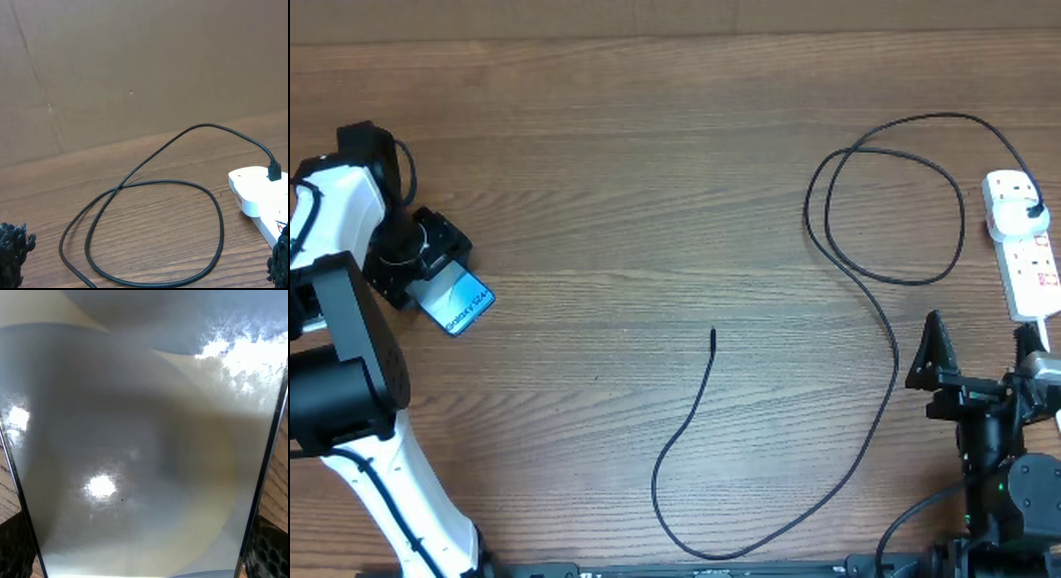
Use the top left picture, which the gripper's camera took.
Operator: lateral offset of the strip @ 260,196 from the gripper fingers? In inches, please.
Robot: Approximately 4.8 in right.
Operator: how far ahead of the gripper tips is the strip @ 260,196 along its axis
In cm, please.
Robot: Approx. 17.3 cm.
